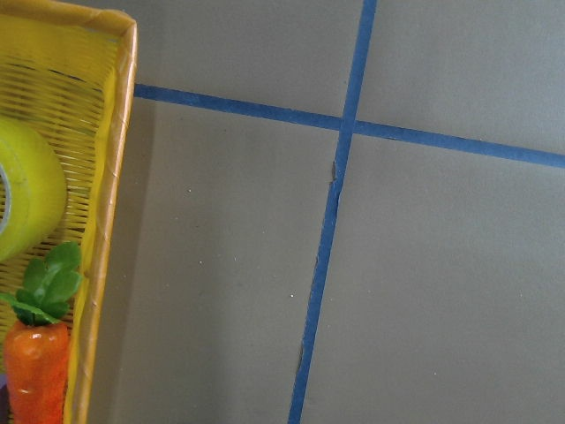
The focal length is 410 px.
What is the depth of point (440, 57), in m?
0.310
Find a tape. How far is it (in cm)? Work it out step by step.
Position in the image: (33, 181)
Edges: (33, 130), (33, 246)
Size in the image = 246 - 130 = 116 px
True size ~ 8.4 cm
Depth = focal length * true size / size in the image = 410 * 8.4 / 116 = 29.7 cm
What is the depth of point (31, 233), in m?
0.280
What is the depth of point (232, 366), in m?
0.335
